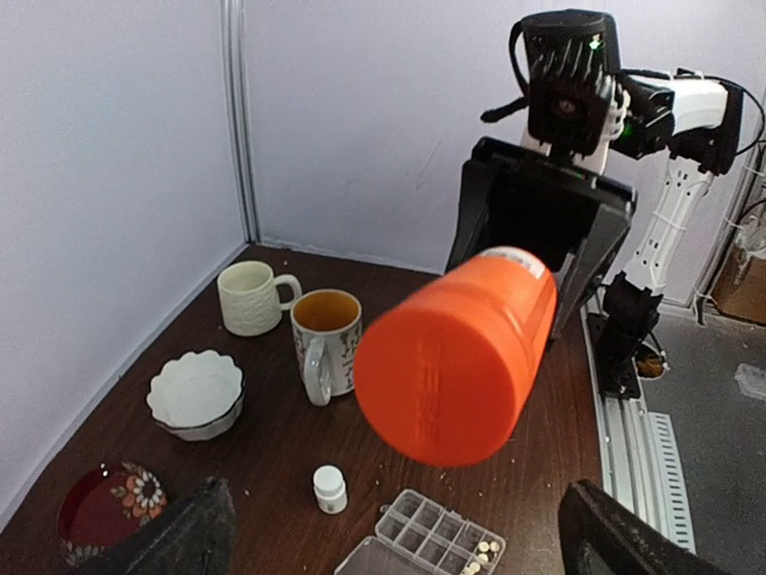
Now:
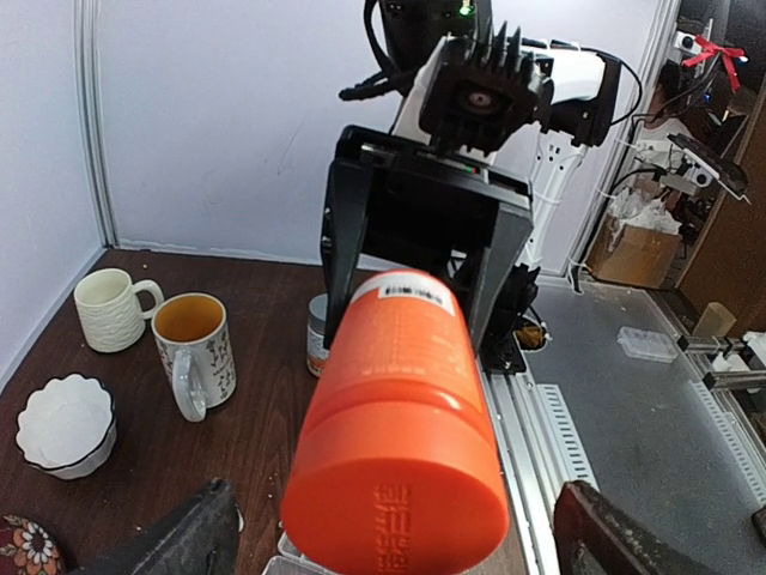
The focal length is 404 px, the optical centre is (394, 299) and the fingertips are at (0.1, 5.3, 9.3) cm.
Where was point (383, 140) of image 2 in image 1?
[510, 150]
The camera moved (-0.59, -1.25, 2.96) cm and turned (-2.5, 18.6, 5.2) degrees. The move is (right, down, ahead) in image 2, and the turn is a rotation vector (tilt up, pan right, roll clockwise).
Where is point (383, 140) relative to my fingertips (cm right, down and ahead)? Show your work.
In image 1: (510, 150)
Lens distortion: too large to triangulate
Estimated depth ≈ 18.7 cm
Right of the camera ≈ -0.5 cm
Down from the camera ≈ -7.8 cm
Offset = (right, down, depth) − fingertips = (-0.5, -7.8, 18.7) − (0.1, 5.3, 9.3) = (-0.6, -13.1, 9.4) cm
Between the fingers? no
